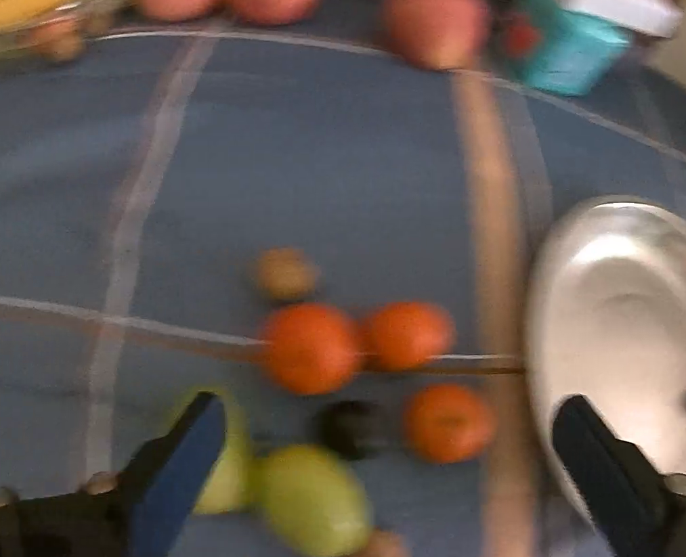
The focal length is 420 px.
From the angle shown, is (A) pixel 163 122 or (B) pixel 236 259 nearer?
(B) pixel 236 259

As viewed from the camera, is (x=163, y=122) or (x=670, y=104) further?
(x=670, y=104)

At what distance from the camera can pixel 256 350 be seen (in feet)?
0.647

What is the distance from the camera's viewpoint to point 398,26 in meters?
0.261

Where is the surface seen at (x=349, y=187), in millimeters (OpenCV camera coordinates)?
(3, -52, 235)

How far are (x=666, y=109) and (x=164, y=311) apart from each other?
1.787 feet

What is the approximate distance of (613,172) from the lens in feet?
0.931

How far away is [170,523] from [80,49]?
0.338 meters

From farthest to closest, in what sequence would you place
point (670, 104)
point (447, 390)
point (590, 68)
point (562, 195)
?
point (670, 104) → point (590, 68) → point (562, 195) → point (447, 390)

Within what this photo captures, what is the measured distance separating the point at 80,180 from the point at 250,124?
0.374ft

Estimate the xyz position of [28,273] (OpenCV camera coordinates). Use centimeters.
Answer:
(-18.2, -0.3, 19.0)

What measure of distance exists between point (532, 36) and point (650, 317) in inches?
9.53

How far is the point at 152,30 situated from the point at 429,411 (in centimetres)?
33.5

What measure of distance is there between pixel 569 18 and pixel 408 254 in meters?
0.228

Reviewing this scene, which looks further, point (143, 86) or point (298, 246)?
point (143, 86)

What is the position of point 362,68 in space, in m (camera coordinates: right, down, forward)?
(0.011, -0.153, 0.276)

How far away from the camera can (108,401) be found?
0.176 metres

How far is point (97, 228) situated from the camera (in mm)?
206

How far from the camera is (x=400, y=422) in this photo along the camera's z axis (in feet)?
0.637

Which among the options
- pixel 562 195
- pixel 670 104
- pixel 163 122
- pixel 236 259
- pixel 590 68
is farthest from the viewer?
pixel 670 104

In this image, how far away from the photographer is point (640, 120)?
0.330 meters

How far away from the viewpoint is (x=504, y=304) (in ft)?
0.734

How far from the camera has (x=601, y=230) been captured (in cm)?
23.7
